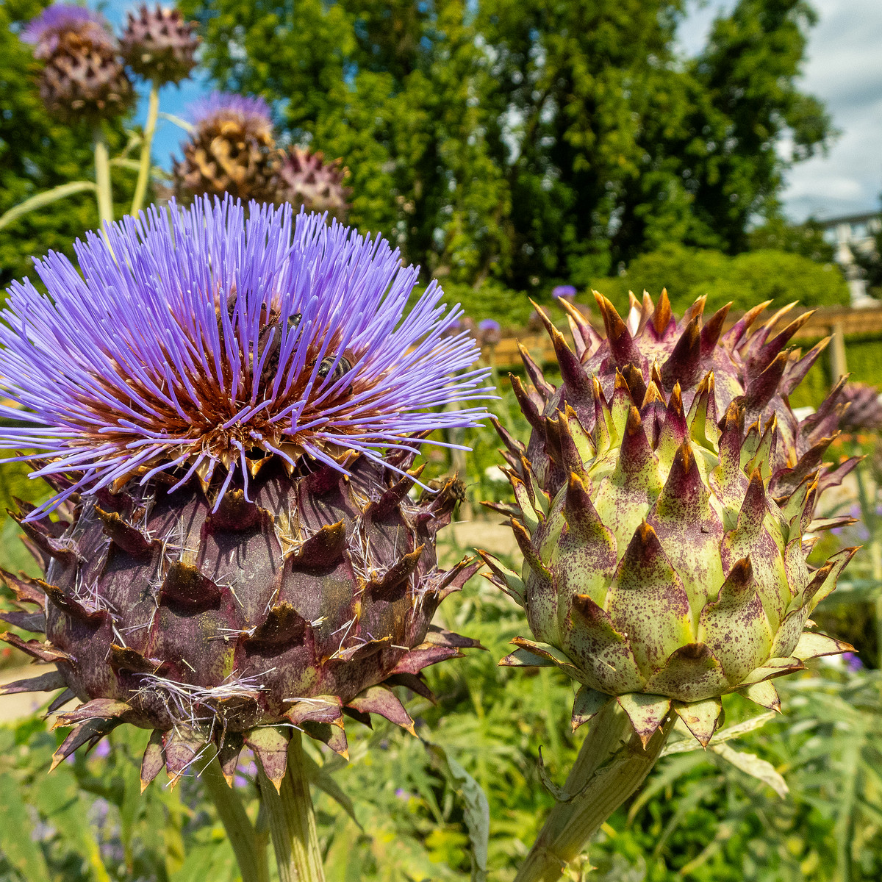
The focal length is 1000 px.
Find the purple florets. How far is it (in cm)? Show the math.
Position in the image: (232, 107)
Opposite edges: (191, 106), (272, 111)
Span in pixels = √((272 − 191)² + (111 − 106)²) = 81 px
Actual span ≈ 5.4 cm
Distance = focal length × actual span / span in pixels = 1000 × 5.4 / 81 = 66.7 cm
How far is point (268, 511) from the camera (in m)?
0.346
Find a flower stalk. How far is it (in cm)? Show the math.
Position in the image: (145, 150)
Opposite edges: (137, 213), (154, 79)
Span in pixels = √((154 − 137)² + (213 − 79)²) = 135 px
Actual span ≈ 8.5 cm
Distance = focal length × actual span / span in pixels = 1000 × 8.5 / 135 = 63.0 cm
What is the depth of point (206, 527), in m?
0.345
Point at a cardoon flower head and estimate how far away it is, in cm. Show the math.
Position in the image: (229, 151)
Opposite edges: (213, 195), (248, 96)
Span in pixels = √((248 − 213)² + (195 − 96)²) = 105 px
Actual span ≈ 6.5 cm
Distance = focal length × actual span / span in pixels = 1000 × 6.5 / 105 = 61.9 cm
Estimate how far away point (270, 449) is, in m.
0.344
